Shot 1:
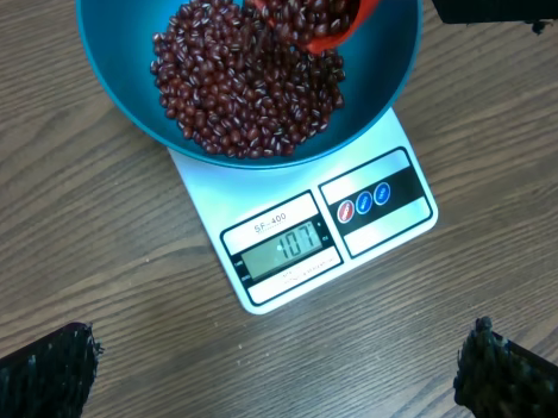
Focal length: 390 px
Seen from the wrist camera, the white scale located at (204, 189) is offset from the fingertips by 5.2 centimetres left.
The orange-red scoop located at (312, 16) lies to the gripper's right.
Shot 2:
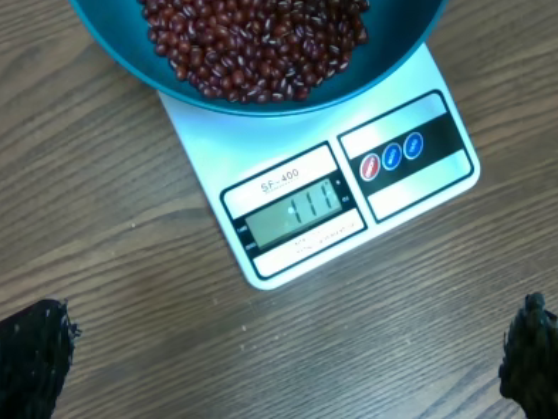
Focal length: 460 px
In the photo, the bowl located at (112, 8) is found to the left of the gripper.
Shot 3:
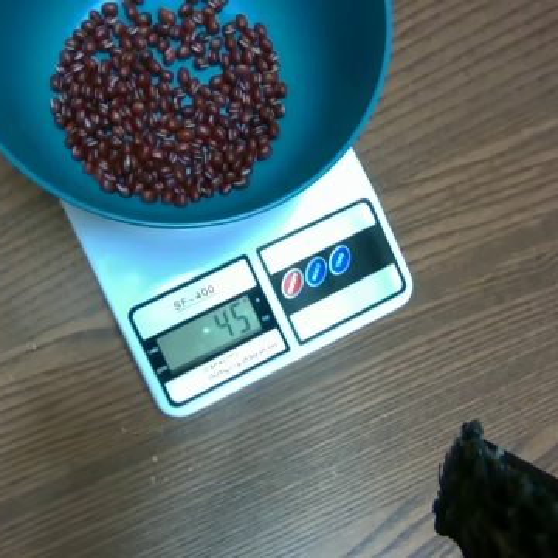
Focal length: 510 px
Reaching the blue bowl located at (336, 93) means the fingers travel 5.6 centimetres right, 4.9 centimetres up and 16.6 centimetres forward.
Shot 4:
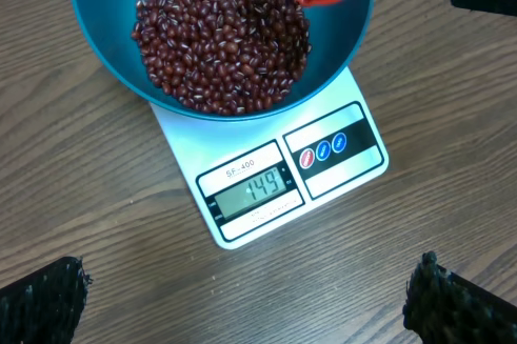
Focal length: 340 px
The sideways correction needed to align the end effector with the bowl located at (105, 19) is 8.8 centimetres left.
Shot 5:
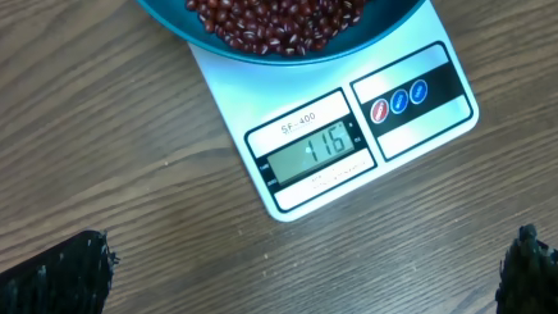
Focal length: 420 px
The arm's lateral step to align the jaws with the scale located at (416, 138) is 6.7 centimetres right.
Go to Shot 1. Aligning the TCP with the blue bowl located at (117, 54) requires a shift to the left.
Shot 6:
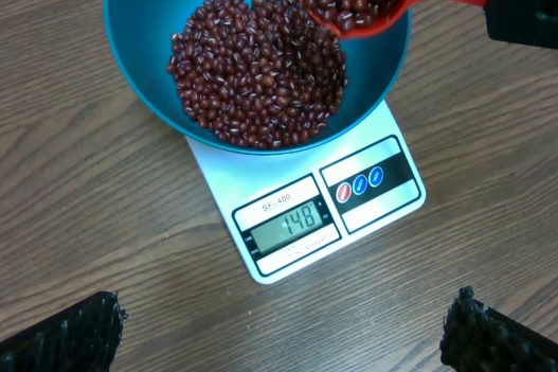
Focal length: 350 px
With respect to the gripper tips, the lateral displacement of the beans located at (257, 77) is 2.1 centimetres left.
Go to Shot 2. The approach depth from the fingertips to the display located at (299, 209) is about 15.1 centimetres.
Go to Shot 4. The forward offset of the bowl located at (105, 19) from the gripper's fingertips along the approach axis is 14.9 centimetres.
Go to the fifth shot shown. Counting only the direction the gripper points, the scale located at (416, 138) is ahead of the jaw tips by 16.2 centimetres.
